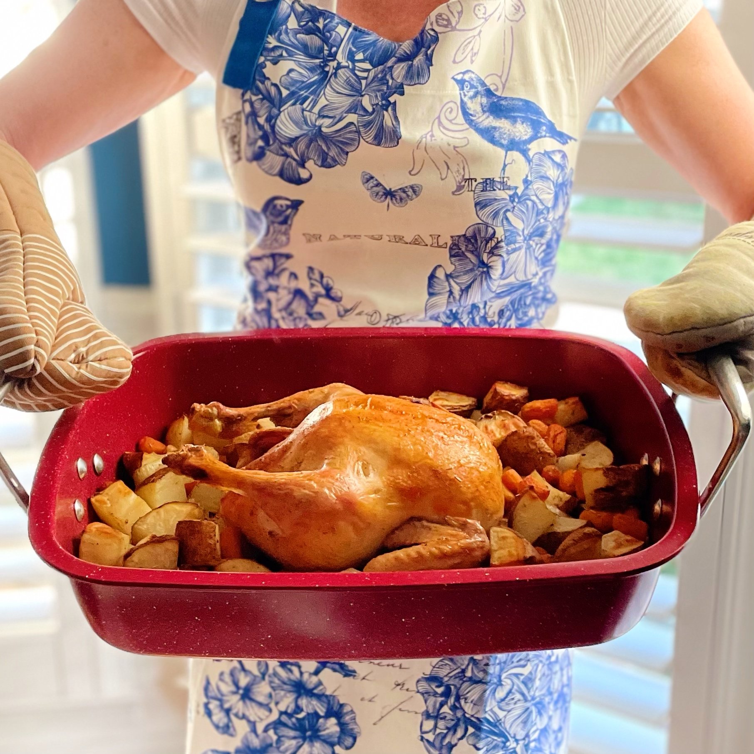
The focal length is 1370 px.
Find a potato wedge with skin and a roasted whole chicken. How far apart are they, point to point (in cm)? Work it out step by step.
Potato wedge with skin: pixel (164, 520), depth ≈ 91.8 cm
Roasted whole chicken: pixel (345, 472), depth ≈ 89.7 cm
Difference across the image ≈ 12.6 cm
Depth difference = 91.8 - 89.7 = 2.1 cm
Straight-line distance = √(difference across the image² + depth difference²) = √(12.6² + 2.1²) = 12.8 cm
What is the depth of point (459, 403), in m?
1.038
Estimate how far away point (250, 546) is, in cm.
90.5
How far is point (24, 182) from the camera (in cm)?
100.2
